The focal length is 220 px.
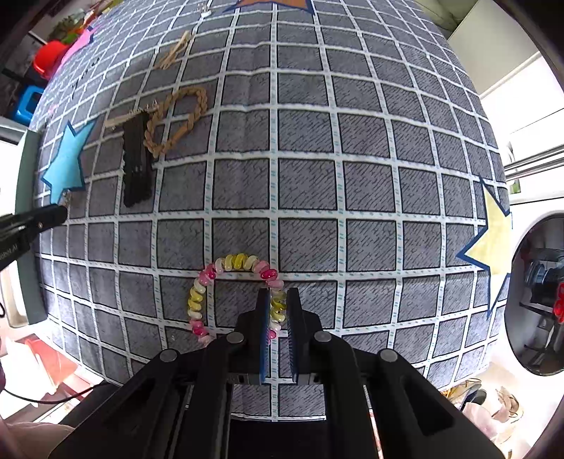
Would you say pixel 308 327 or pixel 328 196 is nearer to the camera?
pixel 308 327

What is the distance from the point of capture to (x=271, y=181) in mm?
130

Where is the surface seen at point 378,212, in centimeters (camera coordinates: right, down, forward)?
(6.5, -1.9, 12.7)

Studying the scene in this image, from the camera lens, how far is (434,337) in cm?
12.4

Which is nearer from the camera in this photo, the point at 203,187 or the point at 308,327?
the point at 308,327

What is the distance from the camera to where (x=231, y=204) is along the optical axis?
0.430ft

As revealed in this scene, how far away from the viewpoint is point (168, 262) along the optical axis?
13.2 cm

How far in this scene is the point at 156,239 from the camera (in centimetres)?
13.3

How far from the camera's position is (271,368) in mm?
130

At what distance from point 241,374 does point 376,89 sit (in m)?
0.201

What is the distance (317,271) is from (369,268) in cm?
3.4

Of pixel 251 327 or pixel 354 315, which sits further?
pixel 354 315

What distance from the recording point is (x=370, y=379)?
0.064m

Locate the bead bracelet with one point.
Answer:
(233, 293)

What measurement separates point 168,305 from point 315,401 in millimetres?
128

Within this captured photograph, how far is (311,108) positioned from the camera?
130mm

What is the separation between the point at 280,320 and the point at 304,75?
6.97 inches

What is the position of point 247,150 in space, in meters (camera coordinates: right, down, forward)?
(-0.018, -0.059, 0.131)
